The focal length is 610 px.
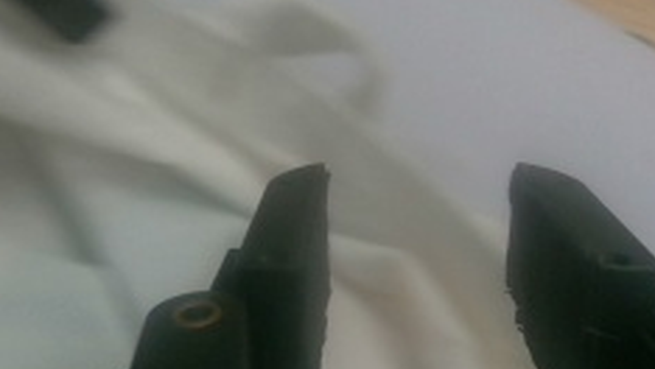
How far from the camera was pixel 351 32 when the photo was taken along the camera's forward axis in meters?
0.329

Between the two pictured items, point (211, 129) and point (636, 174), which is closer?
point (211, 129)

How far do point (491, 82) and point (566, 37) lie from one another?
0.226 ft

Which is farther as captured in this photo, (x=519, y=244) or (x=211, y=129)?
(x=211, y=129)

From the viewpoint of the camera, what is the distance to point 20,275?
21.5cm

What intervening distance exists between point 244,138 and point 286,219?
0.159 meters

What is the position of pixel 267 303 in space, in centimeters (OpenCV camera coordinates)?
(-0.7, 1.4, 7.3)

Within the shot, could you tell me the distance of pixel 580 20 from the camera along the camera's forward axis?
35.7cm

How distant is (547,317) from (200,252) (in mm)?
155

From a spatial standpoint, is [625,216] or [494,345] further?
[625,216]

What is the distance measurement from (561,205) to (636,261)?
0.016 m

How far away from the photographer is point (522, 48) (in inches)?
13.20

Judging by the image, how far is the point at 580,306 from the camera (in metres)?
0.074

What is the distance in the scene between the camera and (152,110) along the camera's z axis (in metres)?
0.235

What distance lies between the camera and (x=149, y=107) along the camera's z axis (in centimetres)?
23.5

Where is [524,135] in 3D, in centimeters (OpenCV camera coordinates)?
(9.7, -2.4, 29.3)

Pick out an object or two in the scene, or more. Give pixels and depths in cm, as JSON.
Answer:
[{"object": "white cloth", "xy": [26, 266], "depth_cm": 21.7}]

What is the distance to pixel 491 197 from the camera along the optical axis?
0.877 ft
